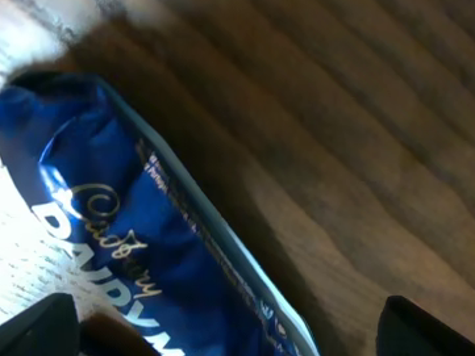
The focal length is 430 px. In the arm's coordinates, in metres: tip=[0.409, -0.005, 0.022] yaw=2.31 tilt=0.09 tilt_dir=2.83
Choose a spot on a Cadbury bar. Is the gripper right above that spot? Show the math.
Cadbury bar: at (129, 246)
Spot straight below the gripper: (217, 286)
Error right in the image ~ -0.019 m
Error up in the image ~ 0.015 m
Image right, in the arm's axes = (cos(yaw), sin(yaw)) = (cos(2.31), sin(2.31)) = (-0.674, 0.739)
Image up, in the arm's axes = (-sin(yaw), cos(yaw)) = (-0.739, -0.674)
Move = error right * image right + error up * image up = -0.019 * (-0.674, 0.739) + 0.015 * (-0.739, -0.674) = (0.002, -0.024) m
Goal = tip + move = (0.409, -0.005) + (0.002, -0.024) = (0.411, -0.029) m
Length of the move = sqrt(0.002**2 + (-0.024)**2) = 0.024 m
Lined up (within 0.02 m)? 0.024 >= 0.02, so no
